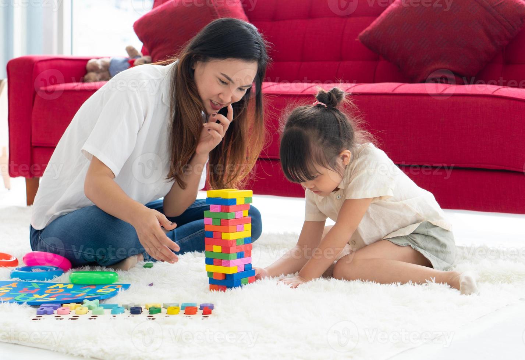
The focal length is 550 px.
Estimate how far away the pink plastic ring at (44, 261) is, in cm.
127.7
